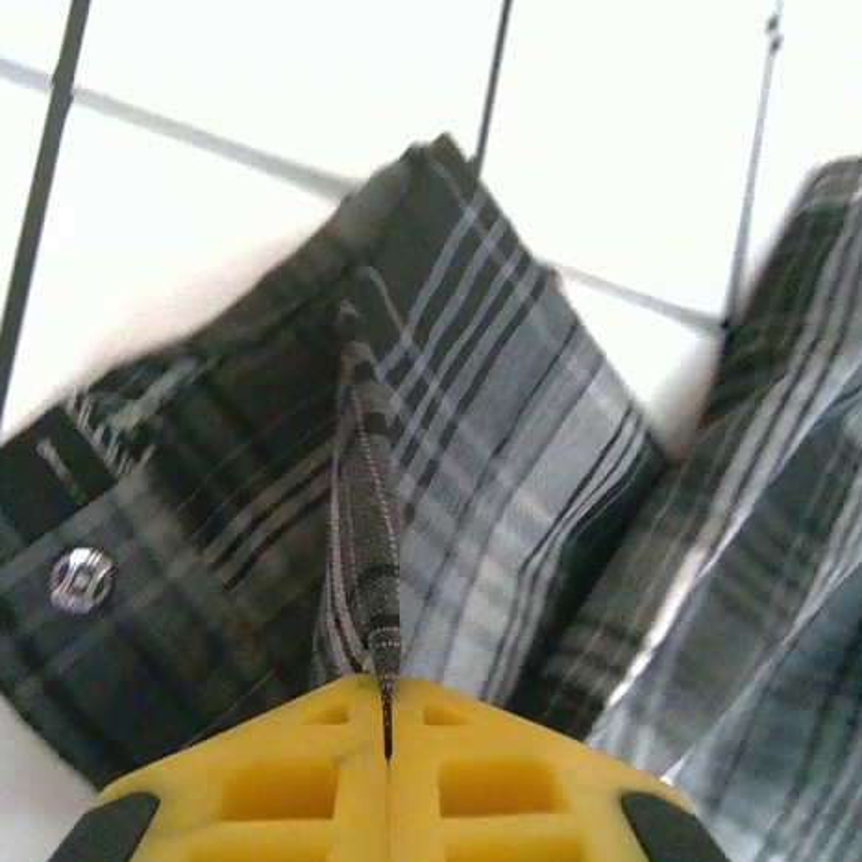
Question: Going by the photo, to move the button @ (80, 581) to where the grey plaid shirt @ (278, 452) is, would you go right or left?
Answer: Right.

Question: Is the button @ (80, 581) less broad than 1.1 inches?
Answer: Yes.

